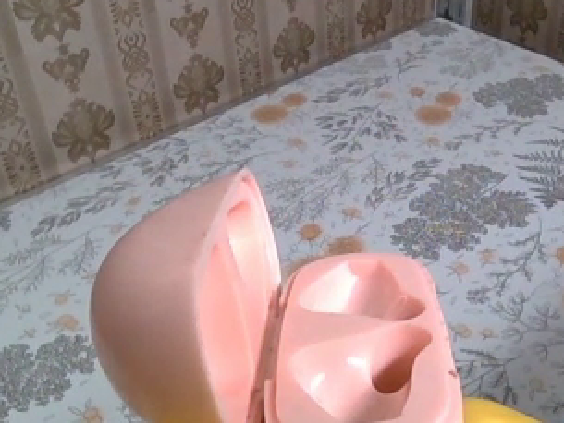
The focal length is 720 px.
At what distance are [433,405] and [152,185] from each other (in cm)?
66.0

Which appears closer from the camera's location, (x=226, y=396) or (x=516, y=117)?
(x=226, y=396)

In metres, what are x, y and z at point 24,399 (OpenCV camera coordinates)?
(-0.176, 0.129, 0.520)

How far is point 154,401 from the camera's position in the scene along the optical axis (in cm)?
7.0

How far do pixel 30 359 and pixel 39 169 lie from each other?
0.853 ft

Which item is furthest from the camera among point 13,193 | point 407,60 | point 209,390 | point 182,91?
point 407,60

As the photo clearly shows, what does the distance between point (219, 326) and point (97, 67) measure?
709mm

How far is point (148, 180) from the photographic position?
72.2 centimetres

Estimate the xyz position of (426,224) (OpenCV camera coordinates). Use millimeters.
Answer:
(129, 11, 637)

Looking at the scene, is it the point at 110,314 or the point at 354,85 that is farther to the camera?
the point at 354,85

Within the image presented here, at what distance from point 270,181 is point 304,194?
0.131 feet

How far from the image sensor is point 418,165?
0.709 m

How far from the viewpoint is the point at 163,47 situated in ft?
2.555

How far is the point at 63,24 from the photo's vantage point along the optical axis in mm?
698

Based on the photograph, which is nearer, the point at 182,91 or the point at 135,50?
the point at 135,50

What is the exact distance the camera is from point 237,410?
2.75 inches

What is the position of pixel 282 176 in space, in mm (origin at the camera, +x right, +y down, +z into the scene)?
(1, -35, 710)

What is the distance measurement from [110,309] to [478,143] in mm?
705

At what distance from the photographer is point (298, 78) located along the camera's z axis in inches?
34.63

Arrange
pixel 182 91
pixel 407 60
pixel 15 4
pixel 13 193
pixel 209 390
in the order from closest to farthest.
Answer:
pixel 209 390, pixel 15 4, pixel 13 193, pixel 182 91, pixel 407 60

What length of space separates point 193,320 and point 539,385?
0.478m

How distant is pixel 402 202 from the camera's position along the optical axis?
66.4 centimetres

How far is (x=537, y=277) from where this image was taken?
22.54 inches
